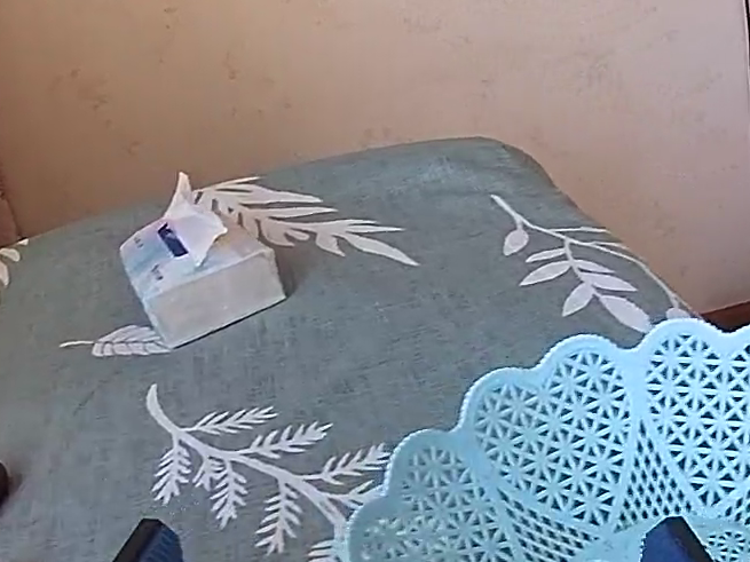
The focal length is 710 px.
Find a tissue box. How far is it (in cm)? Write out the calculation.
Location: (187, 294)
Edge pixels: (138, 296), (261, 244)
Size in the image = √((261 − 138)² + (296 − 244)²) = 134 px
Physical size ≈ 9.1 cm
Depth = focal length × physical size / size in the image = 710 × 9.1 / 134 = 48.2 cm
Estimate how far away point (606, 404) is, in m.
0.28
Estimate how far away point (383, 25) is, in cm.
116.5
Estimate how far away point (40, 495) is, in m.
0.36
